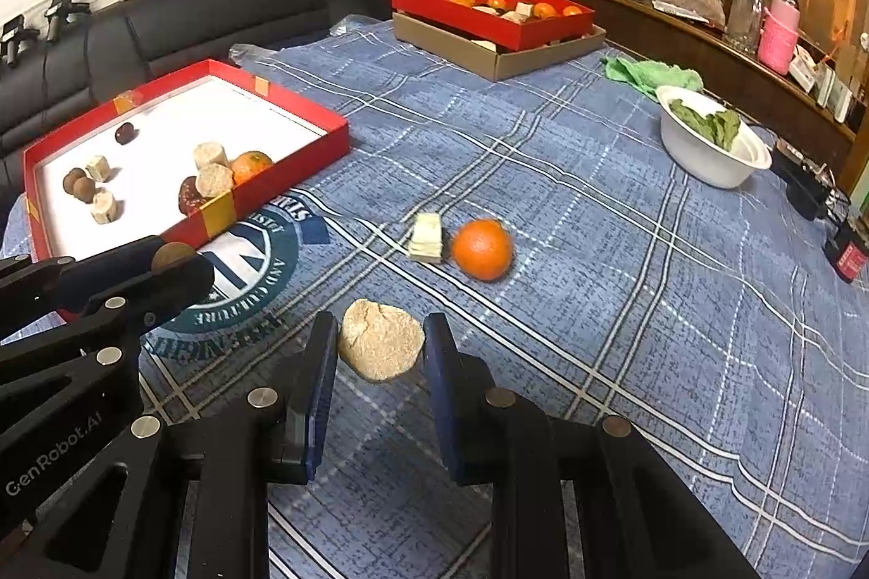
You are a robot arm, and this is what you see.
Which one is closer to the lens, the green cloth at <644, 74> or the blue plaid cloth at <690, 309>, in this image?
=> The blue plaid cloth
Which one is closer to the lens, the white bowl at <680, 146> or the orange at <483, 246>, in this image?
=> The orange
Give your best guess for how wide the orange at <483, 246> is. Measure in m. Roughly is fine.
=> 0.03m
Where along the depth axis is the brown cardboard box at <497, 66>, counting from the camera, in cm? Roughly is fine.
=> 41cm
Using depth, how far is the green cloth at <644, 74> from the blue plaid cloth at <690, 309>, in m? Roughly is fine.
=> 0.39m
